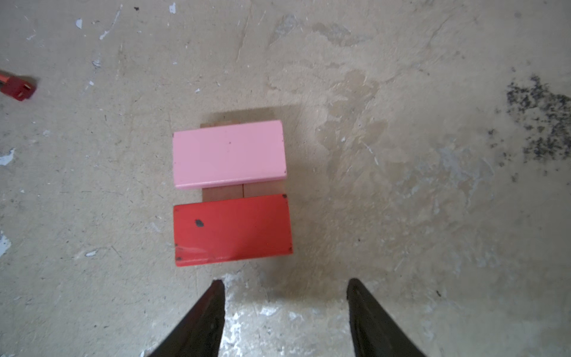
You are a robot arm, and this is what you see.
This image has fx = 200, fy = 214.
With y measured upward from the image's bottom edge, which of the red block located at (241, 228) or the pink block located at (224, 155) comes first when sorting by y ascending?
the red block

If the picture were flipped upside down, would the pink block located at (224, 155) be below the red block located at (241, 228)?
yes

